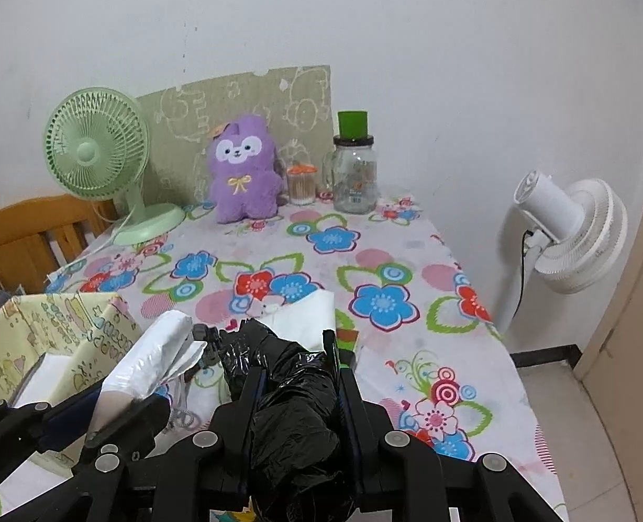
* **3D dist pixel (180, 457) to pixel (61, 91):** 918 millimetres
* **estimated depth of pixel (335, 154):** 566 millimetres
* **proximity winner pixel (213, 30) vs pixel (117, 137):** pixel (117, 137)
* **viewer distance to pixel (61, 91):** 531 millimetres
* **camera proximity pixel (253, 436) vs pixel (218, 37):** pixel (253, 436)
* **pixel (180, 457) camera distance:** 62 millimetres
